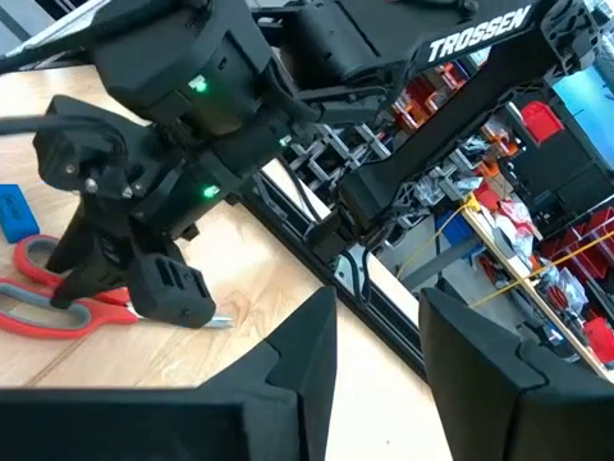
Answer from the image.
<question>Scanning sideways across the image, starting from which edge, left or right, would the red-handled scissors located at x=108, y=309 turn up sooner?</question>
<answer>Left</answer>
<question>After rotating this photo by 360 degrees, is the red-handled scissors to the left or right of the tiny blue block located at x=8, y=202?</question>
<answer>Right</answer>
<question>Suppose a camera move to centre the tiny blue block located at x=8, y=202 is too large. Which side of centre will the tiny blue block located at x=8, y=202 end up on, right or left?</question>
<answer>Right</answer>
